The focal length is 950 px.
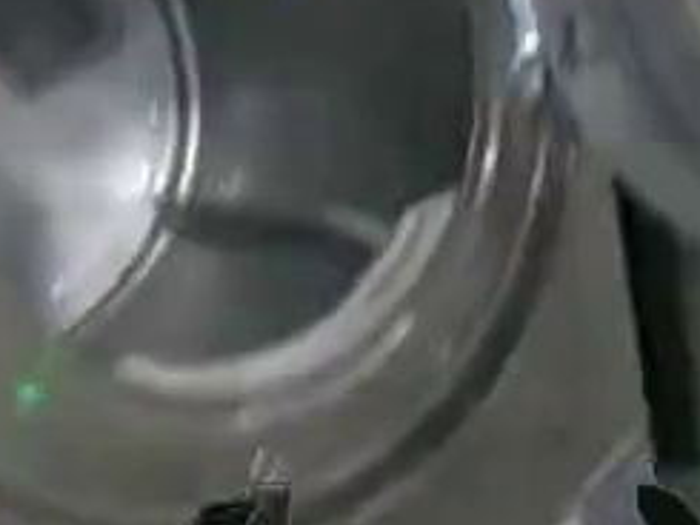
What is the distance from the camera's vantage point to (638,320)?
817mm

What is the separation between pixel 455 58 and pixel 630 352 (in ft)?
0.995

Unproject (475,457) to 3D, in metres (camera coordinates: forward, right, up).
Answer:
(0.698, 0.095, -0.146)

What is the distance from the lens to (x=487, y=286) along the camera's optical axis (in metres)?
0.689

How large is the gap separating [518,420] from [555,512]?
96mm

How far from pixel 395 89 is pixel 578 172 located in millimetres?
160

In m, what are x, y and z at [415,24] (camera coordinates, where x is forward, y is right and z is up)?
(0.685, 0.049, 0.172)

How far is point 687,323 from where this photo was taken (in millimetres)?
834

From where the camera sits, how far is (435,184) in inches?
28.34

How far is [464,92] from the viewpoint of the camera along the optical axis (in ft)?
2.318

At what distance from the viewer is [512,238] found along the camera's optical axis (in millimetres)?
695

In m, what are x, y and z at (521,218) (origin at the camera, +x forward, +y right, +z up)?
(0.697, 0.129, 0.033)

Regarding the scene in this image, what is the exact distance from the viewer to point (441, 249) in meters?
0.701

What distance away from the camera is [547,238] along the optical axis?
2.312ft

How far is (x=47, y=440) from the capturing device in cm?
47.8
